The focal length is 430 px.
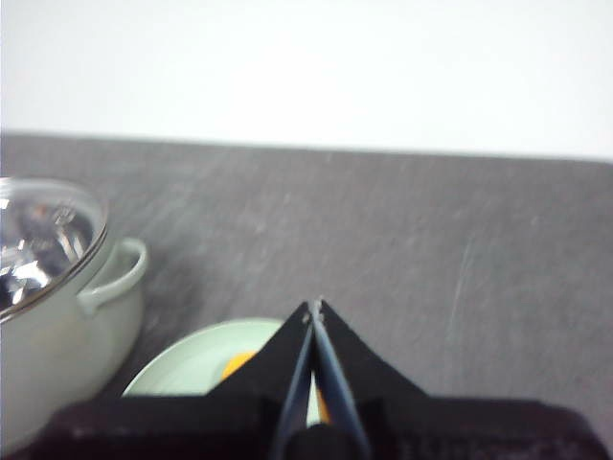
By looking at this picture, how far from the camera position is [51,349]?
0.318 metres

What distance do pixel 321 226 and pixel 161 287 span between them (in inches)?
8.82

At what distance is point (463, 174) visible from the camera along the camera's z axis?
2.338 ft

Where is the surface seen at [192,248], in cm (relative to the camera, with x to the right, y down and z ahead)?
(-16.2, 2.7, 57.6)

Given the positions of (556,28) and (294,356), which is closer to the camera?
(294,356)

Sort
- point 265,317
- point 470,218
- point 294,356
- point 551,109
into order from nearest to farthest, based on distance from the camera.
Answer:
point 294,356, point 265,317, point 470,218, point 551,109

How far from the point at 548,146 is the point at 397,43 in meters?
0.311

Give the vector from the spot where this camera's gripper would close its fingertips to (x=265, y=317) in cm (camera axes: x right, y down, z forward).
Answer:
(-5.2, 7.1, 33.4)

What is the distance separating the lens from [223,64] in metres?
0.780

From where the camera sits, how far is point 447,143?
30.51 inches

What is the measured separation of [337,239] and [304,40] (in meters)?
0.365

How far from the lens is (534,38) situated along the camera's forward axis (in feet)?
2.140

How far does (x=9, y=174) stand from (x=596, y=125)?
1.015m

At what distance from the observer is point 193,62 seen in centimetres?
78.9

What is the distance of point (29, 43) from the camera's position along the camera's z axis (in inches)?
32.78

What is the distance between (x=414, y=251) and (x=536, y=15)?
1.324 feet

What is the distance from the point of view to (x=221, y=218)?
2.077 ft

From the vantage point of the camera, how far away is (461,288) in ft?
1.608

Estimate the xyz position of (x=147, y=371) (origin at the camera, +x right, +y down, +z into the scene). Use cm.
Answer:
(-14.7, 12.7, 38.5)

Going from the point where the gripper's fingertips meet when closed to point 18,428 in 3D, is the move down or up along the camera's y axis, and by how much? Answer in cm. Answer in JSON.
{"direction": "down", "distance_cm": 12.2}

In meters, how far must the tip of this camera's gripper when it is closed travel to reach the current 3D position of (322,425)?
0.058

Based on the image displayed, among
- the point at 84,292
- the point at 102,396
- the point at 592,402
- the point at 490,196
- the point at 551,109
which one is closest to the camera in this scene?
the point at 84,292

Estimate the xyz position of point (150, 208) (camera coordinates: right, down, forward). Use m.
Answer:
(-0.252, -0.031, 0.667)

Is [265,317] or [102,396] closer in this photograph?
[102,396]

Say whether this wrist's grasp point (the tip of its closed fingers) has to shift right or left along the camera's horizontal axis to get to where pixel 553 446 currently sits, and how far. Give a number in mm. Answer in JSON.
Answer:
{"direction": "right", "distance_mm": 29}

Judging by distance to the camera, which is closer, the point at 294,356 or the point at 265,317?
the point at 294,356

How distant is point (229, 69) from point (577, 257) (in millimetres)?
626
